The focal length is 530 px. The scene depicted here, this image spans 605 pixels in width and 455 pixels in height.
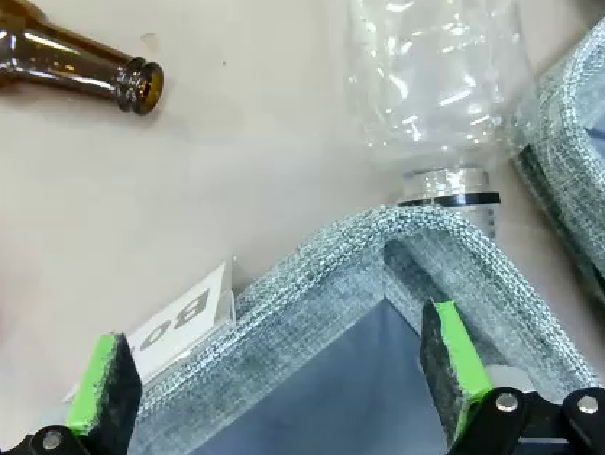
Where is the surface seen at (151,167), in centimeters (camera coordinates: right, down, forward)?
(-7.6, -3.0, 25.6)

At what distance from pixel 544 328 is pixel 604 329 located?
0.344 feet

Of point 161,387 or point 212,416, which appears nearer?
point 161,387

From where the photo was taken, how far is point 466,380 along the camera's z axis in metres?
0.110

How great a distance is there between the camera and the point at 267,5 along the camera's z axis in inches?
10.00

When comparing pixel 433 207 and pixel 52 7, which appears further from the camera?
pixel 52 7

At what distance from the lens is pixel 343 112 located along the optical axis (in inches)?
9.87

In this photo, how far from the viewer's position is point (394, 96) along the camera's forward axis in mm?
198

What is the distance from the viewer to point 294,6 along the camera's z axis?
25.3cm

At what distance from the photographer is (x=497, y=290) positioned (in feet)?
0.585

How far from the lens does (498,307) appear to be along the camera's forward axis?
183mm

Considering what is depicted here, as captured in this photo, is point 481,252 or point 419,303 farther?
point 419,303

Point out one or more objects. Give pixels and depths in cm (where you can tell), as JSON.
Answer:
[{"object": "large clear bottle", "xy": [419, 10]}, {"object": "Bottle bin", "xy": [350, 251], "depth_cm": 17.8}]

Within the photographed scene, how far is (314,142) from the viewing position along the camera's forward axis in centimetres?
25.1

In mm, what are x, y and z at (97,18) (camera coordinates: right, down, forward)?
(-113, -116, 260)

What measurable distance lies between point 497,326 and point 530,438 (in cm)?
10.1

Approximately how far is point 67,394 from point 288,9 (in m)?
0.237

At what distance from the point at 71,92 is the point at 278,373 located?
0.171 metres
